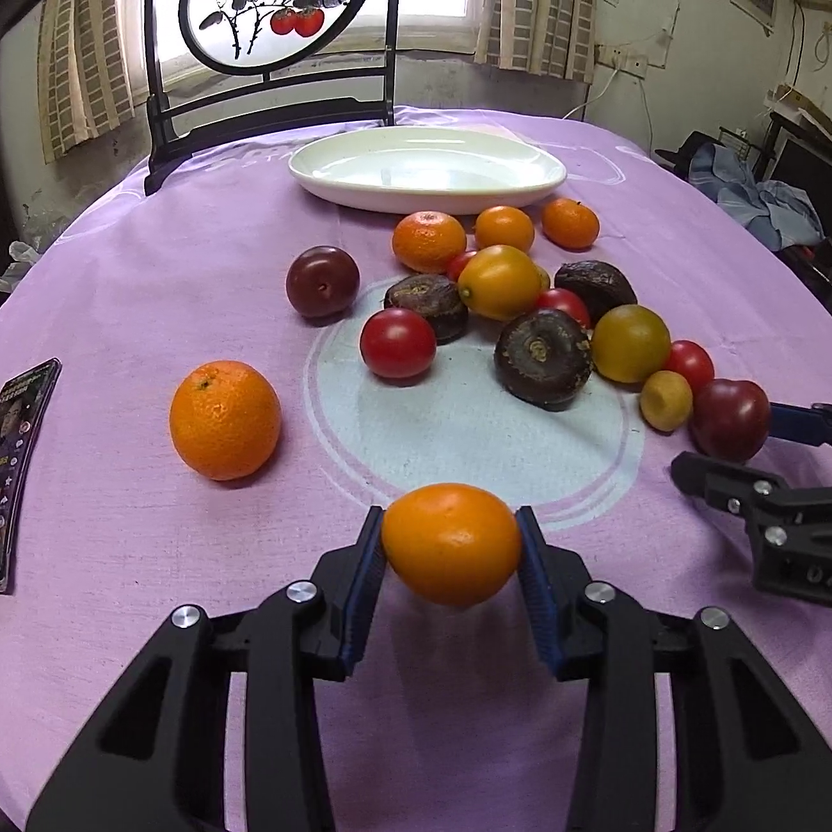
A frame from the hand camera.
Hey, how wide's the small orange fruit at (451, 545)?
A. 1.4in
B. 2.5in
A

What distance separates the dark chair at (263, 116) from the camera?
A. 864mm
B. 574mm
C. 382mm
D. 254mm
C

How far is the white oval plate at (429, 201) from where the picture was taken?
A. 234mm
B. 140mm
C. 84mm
A

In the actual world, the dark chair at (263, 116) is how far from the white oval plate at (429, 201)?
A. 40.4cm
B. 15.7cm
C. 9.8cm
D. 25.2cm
A

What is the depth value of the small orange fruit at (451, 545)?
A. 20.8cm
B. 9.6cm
B

